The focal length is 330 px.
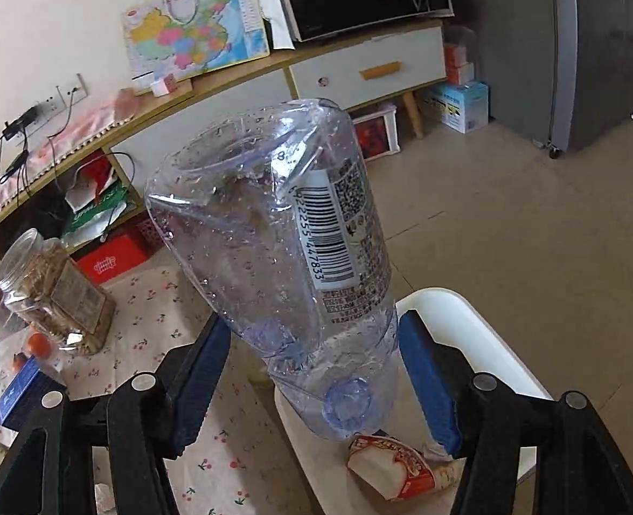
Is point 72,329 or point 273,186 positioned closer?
point 273,186

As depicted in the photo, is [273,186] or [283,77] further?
[283,77]

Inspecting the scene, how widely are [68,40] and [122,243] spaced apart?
67.9 cm

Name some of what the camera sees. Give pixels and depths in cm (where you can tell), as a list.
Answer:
- grey fridge (591, 18)
- clear empty plastic bottle (283, 250)
- white bin (488, 342): 29.7 cm

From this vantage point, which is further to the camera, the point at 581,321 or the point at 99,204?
the point at 99,204

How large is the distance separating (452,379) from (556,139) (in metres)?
1.031

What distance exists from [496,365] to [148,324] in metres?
0.387

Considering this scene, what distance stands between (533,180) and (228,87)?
0.849 metres

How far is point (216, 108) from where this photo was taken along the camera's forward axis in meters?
0.714

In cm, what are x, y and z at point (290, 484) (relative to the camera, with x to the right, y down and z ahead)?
(-2.4, 20.9, 25.3)

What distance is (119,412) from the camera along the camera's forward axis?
0.062m

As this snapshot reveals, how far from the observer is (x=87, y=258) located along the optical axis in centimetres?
85.4

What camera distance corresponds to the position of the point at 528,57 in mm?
675

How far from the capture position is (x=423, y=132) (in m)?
1.052

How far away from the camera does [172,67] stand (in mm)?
762

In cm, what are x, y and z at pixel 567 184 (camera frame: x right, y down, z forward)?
(71.5, -19.4, 72.9)

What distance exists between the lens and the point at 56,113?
74.5 centimetres

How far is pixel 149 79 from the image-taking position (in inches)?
30.21
